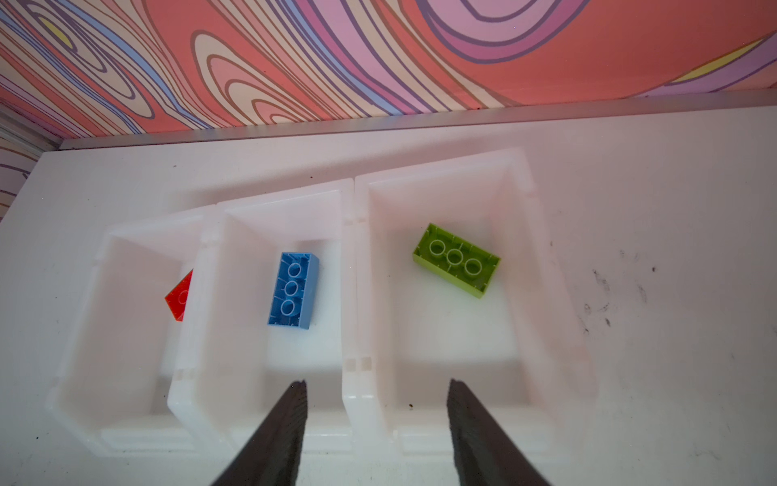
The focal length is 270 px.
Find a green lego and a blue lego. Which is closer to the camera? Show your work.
Green lego: at (443, 254), depth: about 22.9 cm
Blue lego: at (298, 272), depth: about 26.0 cm
Depths: 22.9 < 26.0
Closer: green lego
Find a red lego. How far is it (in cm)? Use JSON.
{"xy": [176, 297], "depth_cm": 27.2}
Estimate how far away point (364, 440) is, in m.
0.171
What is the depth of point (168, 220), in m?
0.241
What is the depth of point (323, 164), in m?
0.325
